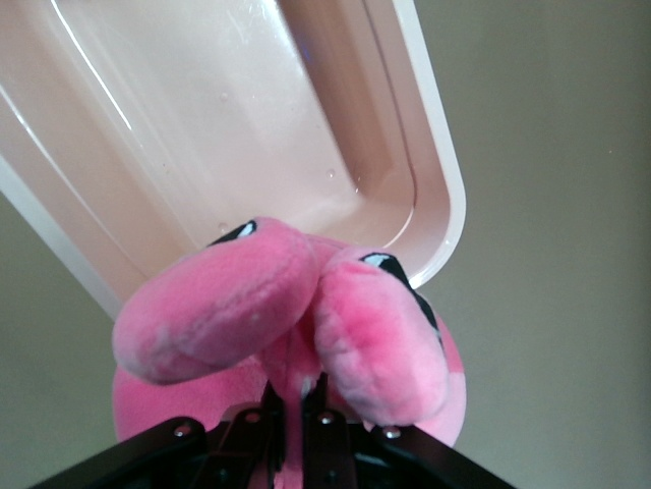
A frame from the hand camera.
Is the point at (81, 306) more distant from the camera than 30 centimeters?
Yes
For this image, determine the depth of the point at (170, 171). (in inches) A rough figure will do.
That's 13 inches.
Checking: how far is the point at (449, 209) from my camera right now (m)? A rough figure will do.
0.27 meters or so.
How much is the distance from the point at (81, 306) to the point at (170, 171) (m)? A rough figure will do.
My estimate is 0.16 meters.
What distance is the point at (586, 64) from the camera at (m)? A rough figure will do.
Estimated at 0.40 meters.
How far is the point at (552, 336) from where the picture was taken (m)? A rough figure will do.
About 0.54 meters.
